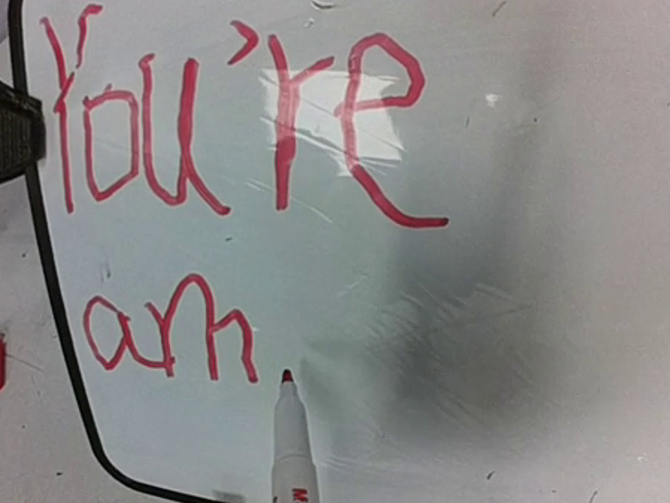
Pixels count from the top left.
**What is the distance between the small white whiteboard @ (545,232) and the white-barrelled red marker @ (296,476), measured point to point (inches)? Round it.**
around 3 in

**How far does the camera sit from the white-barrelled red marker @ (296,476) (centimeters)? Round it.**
around 10 cm

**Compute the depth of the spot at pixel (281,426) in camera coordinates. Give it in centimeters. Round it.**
around 12 cm

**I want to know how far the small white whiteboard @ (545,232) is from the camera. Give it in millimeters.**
around 128 mm

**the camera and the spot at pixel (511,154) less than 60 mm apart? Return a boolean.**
false

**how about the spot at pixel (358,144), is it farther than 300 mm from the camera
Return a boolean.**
false

